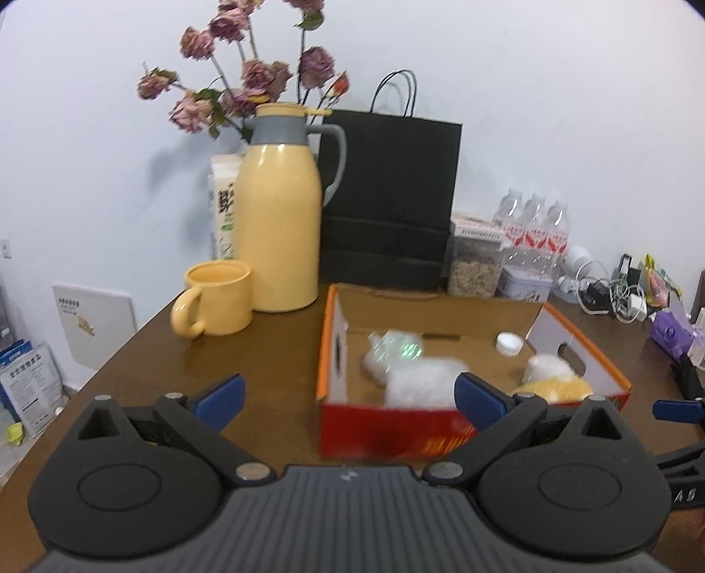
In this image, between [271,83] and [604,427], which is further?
[271,83]

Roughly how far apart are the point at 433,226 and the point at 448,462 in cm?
55.3

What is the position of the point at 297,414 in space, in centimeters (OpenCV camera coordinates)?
(-5.3, 11.9, 30.9)

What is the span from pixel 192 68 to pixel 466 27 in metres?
0.620

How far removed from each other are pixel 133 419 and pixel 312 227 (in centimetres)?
42.8

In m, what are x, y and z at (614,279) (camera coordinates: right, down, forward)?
(0.723, -0.041, 0.692)

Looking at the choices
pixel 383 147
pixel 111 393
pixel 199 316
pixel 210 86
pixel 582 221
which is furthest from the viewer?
pixel 582 221

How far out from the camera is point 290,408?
31.6cm

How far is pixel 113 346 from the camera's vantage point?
87.7 centimetres

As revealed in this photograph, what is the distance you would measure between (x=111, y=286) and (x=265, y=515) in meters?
1.032

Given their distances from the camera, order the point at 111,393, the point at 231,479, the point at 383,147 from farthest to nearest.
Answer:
1. the point at 383,147
2. the point at 111,393
3. the point at 231,479

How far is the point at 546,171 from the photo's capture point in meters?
0.617

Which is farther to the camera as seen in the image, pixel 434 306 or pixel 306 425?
pixel 434 306

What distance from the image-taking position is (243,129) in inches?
19.94

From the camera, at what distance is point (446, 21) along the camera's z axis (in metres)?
0.502

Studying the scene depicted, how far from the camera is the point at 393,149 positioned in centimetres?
53.8

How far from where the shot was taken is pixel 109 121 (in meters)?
0.611

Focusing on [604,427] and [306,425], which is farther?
[306,425]

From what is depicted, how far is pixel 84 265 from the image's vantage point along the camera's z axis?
0.778m

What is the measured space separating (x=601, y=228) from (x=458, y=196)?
0.413m

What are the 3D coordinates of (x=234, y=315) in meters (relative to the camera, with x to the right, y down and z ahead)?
(-0.157, 0.029, 0.424)

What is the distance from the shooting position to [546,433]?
0.079 meters

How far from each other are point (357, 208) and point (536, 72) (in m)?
0.532
